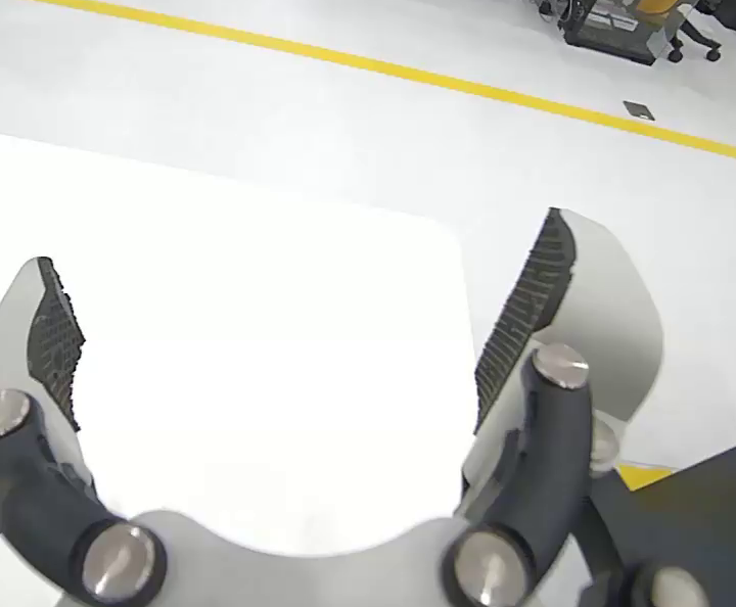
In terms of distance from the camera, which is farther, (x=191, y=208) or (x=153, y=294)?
(x=191, y=208)

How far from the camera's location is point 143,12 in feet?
5.65

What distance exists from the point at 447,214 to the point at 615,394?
1420 mm

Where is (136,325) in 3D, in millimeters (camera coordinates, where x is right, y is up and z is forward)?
(-165, -16, 340)

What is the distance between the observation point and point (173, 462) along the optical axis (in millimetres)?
299

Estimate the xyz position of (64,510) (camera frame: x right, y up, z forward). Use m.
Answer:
(-0.040, -0.027, 0.064)

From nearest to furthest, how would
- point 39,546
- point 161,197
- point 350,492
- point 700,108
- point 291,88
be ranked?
point 39,546 < point 350,492 < point 161,197 < point 291,88 < point 700,108

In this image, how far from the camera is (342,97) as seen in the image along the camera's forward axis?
1.70 metres

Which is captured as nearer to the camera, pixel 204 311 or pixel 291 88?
pixel 204 311

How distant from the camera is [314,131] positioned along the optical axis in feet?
5.08

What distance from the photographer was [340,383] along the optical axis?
35.5cm

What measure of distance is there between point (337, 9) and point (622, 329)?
237.3cm

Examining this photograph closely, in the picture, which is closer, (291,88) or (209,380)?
(209,380)

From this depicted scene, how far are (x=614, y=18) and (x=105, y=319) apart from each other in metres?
2.78

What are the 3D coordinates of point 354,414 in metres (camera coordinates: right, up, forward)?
(-0.012, -0.073, 0.345)

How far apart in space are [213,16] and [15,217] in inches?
72.50

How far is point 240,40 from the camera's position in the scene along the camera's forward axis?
176.0 centimetres

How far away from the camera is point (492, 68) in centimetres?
205.0

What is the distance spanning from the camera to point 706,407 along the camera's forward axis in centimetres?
132.0

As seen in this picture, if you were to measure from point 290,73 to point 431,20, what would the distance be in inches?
35.55

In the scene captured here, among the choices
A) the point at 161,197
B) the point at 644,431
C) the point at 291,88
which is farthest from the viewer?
the point at 291,88

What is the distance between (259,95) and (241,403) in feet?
4.95

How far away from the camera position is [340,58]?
6.030 feet
